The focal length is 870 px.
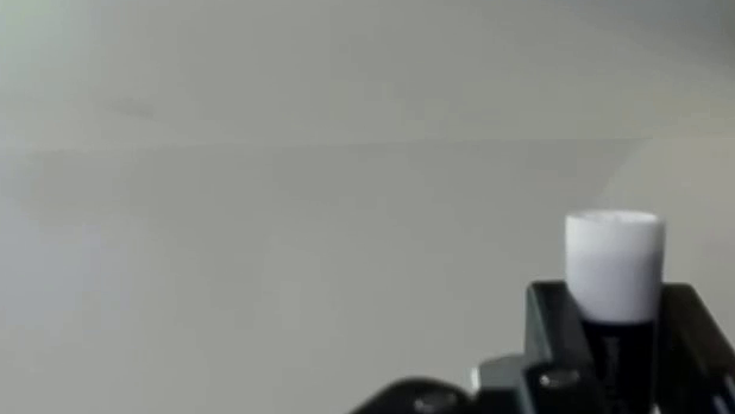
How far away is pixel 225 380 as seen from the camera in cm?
27.1

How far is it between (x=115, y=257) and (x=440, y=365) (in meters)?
0.128

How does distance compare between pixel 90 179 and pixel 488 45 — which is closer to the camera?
pixel 90 179

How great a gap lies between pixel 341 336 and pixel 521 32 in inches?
21.36

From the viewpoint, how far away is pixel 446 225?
0.385m

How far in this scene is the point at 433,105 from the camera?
0.572m

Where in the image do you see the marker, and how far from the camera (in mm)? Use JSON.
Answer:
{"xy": [616, 264], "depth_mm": 152}

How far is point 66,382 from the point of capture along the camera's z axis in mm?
264

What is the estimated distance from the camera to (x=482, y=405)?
0.417 feet

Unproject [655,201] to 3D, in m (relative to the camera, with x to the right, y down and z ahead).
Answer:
(0.150, -0.003, 0.442)

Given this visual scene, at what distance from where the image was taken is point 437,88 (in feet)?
1.983

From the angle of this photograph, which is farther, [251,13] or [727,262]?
[251,13]

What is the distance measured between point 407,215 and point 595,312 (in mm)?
236

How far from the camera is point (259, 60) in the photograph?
61.9cm

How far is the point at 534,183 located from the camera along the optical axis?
0.440 metres

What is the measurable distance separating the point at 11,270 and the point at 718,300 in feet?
0.898

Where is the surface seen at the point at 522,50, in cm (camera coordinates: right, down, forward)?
(13.0, -13.0, 72.2)

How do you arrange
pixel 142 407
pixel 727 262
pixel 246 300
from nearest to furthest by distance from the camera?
pixel 142 407, pixel 246 300, pixel 727 262
